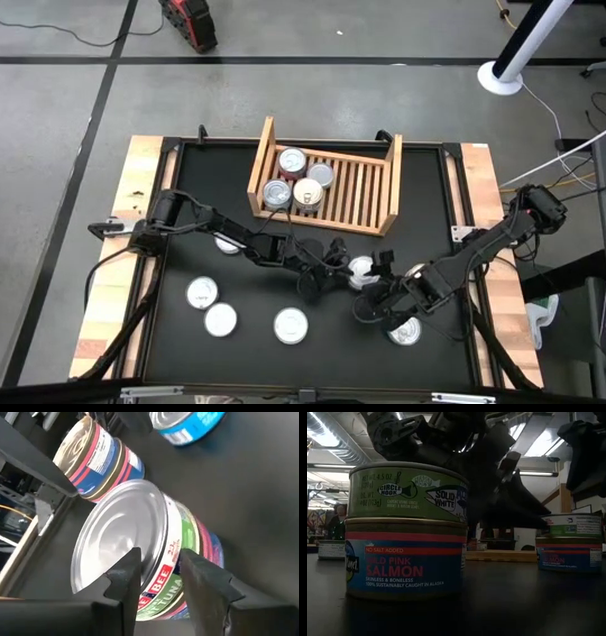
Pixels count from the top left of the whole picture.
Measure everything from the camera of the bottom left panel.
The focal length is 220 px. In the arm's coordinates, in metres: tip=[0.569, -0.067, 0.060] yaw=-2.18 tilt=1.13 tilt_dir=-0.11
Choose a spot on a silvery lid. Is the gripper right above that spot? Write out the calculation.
Silvery lid: pixel (128, 541)
Where the gripper would land: (163, 556)
Offset right in the picture ~ -0.018 m
Offset up in the picture ~ 0.012 m
Picture right, in the arm's axes = (cos(yaw), sin(yaw)) = (cos(-2.18), sin(-2.18)) = (-0.572, -0.820)
Picture up, in the arm's axes = (-sin(yaw), cos(yaw)) = (0.820, -0.572)
Move = offset right * picture right + offset up * picture up = -0.018 * (-0.572, -0.820) + 0.012 * (0.820, -0.572) = (0.020, 0.008) m
New position = tip + move = (0.569, -0.067) + (0.020, 0.008) = (0.589, -0.059) m
Length of the move = sqrt(0.020**2 + 0.008**2) = 0.022 m
Lined up (within 0.02 m)? 0.022 >= 0.02, so no
